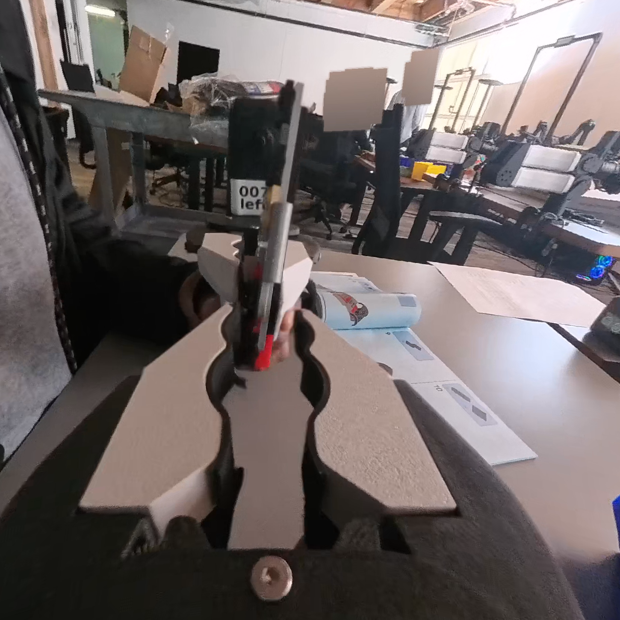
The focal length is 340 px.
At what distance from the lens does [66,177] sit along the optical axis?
0.343m

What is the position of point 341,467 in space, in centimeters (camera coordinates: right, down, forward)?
(0.6, 3.3, 7.0)

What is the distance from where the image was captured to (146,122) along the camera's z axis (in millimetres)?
1631

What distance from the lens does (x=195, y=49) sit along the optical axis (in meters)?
3.540

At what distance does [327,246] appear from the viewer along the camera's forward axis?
127.73 inches

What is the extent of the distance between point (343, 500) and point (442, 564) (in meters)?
0.019

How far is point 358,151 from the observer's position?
3407mm

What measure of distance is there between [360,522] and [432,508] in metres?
0.015

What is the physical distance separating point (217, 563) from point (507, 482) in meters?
0.295

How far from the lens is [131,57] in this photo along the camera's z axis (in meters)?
2.144

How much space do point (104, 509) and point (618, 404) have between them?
1.663 ft

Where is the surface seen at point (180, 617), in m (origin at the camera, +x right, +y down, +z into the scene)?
(-0.018, 0.041, 0.041)

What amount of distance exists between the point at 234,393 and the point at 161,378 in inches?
8.56

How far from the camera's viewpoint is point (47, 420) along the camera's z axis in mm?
227

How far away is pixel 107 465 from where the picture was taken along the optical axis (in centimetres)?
6.3

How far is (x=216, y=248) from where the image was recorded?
7.80 inches

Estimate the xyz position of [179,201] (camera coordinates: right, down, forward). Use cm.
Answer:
(-125.6, -99.2, 319.3)

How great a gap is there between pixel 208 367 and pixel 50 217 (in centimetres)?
27.0
